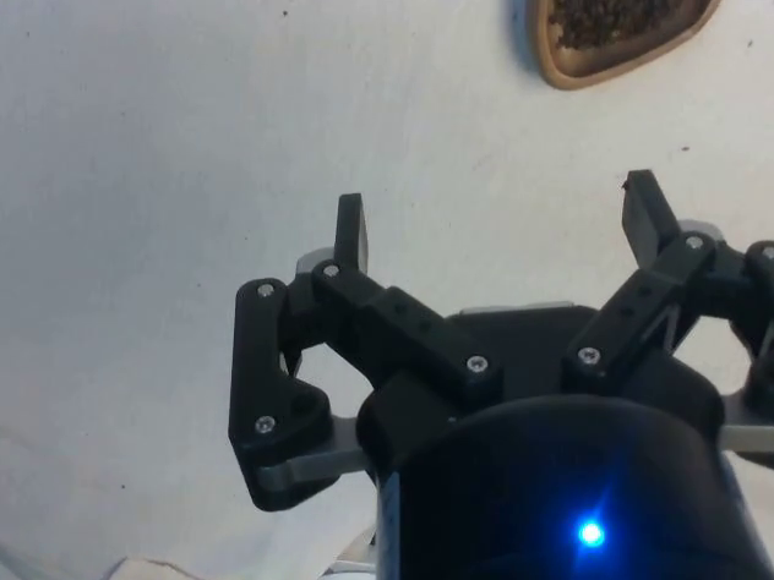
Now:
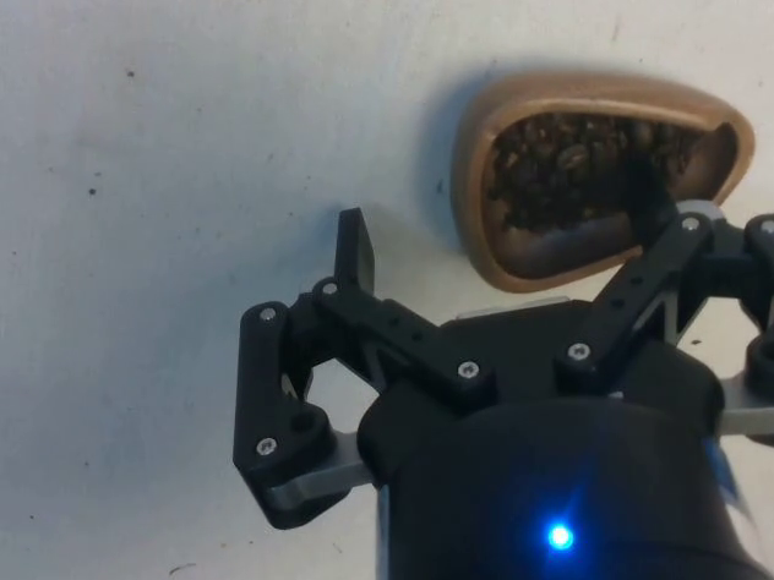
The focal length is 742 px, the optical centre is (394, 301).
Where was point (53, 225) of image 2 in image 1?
[254, 42]
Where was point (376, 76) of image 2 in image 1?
out of view
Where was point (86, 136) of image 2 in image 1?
out of view
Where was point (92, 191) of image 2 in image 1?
[284, 16]
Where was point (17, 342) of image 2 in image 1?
[215, 134]
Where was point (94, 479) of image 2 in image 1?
[250, 254]
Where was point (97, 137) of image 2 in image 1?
out of view
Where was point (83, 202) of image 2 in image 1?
[277, 25]
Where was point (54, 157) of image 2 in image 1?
out of view
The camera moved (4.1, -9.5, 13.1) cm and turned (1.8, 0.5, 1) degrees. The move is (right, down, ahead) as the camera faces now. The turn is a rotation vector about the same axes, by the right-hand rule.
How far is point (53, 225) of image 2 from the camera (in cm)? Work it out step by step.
Same point in image 1: (254, 42)
Lens distortion: small
Without the rotation = (254, 42) rotated by (-1.8, -0.5, -1) degrees = (245, 70)
Disparity in x = 245 - 53 = 192 px
Pixels from centre = 245 - 394 = -149 px
Depth = (focal length × move right - pixels from centre × move ahead) / disparity = (742 × 4.1 - (-149) × 13.1) / 192 = (3042.2 - (-1951.9)) / 192 = 4994.1 / 192 = 26.0 cm
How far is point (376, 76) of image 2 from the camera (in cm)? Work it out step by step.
Same point in image 1: out of view, so can't triangulate
Depth ≈ 23.5 cm
